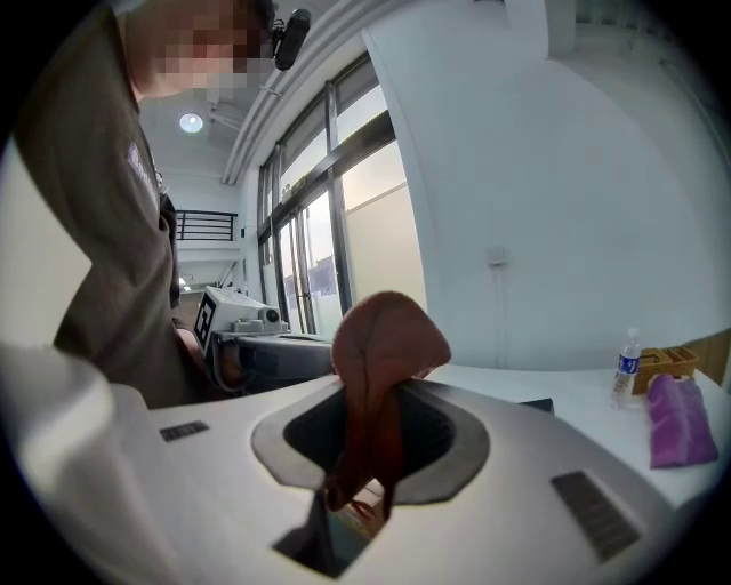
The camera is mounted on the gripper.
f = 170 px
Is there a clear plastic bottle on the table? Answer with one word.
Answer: Yes
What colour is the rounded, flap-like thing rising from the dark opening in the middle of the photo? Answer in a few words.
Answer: Reddish brown
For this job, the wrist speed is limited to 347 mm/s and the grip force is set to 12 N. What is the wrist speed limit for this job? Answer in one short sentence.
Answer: The wrist speed limit is 347 mm/s.
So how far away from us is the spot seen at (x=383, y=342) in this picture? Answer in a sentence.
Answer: The camera sees the spot seen at (x=383, y=342) at a depth of 0.3 feet.
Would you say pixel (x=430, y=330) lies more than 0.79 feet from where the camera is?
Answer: No
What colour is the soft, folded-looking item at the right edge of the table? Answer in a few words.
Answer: Purple
